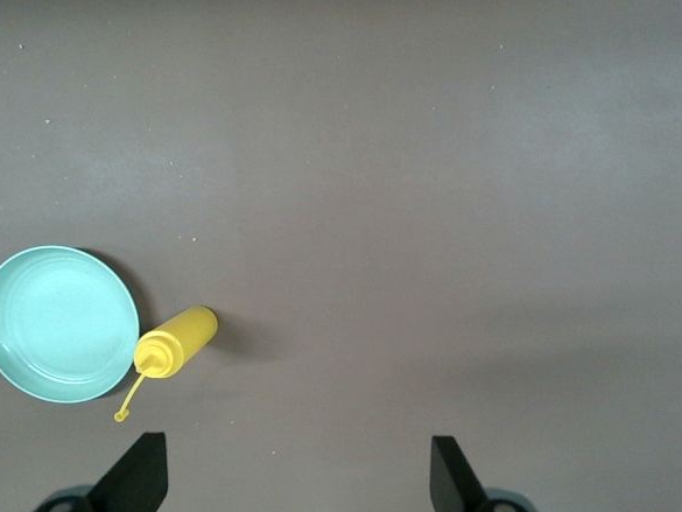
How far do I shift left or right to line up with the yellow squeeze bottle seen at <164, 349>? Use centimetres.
14.4cm to the left
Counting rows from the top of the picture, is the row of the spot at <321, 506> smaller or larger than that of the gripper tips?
larger
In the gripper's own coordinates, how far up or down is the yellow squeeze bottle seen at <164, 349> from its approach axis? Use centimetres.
3.3cm down
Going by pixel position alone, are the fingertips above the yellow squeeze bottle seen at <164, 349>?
no
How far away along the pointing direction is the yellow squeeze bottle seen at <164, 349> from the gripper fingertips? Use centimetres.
25.7cm
